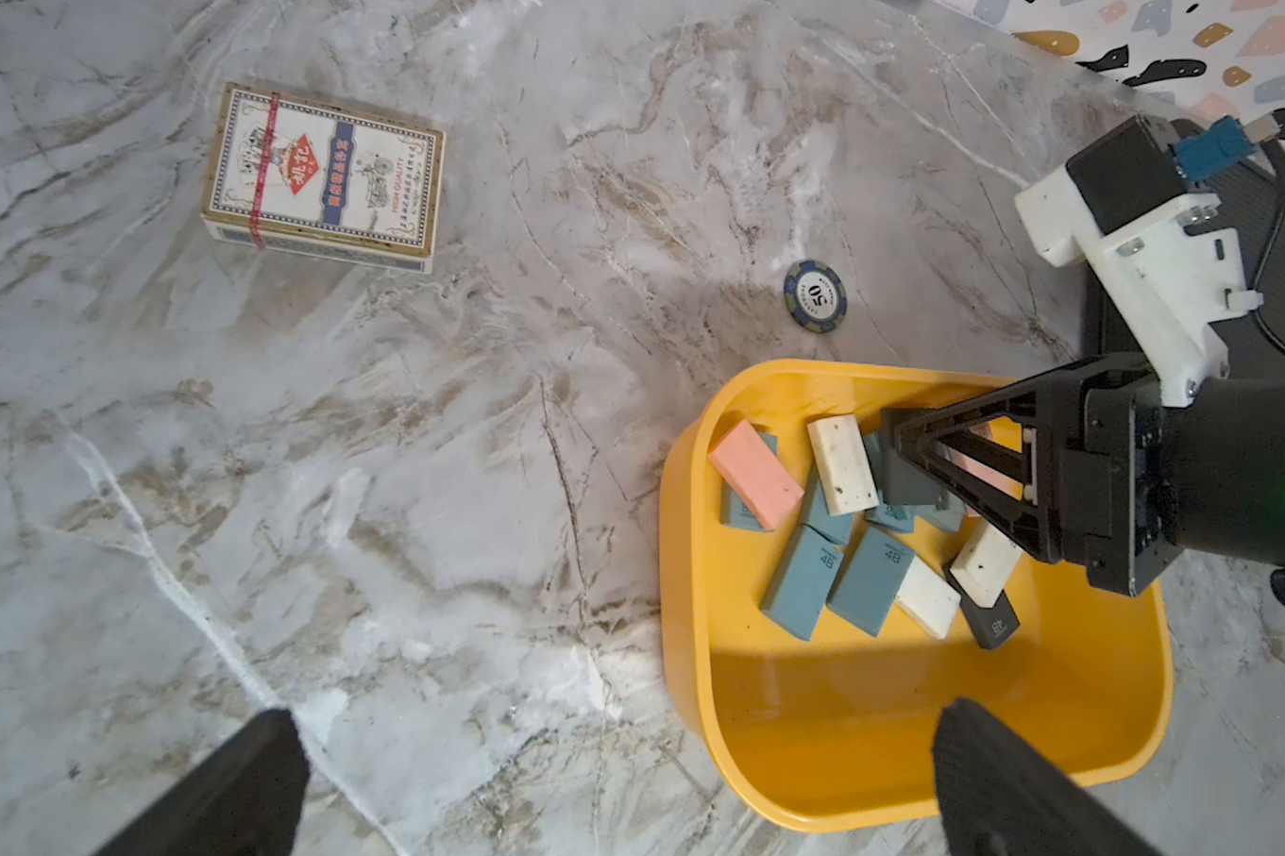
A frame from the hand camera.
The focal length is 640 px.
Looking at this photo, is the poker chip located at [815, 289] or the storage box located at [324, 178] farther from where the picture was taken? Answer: The poker chip is deeper.
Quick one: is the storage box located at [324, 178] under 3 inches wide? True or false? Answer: true
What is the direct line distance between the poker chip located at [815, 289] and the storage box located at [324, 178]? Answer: ~0.252 metres
